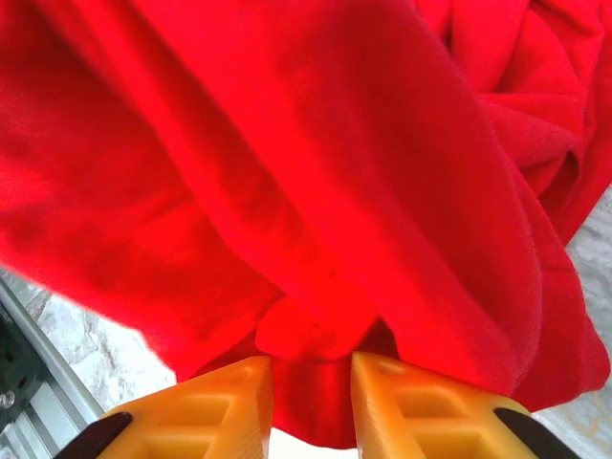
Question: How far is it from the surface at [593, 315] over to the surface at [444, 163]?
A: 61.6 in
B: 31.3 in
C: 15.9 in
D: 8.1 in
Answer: D

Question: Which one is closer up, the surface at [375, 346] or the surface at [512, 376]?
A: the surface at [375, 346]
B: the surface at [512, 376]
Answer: B

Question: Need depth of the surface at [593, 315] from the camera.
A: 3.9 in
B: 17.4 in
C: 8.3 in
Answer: C

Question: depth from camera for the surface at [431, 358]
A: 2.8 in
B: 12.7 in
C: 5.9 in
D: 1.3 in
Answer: A

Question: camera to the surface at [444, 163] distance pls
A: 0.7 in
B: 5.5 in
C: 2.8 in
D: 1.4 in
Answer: C

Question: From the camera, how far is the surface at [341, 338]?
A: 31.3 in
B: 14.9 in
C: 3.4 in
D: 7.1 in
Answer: C

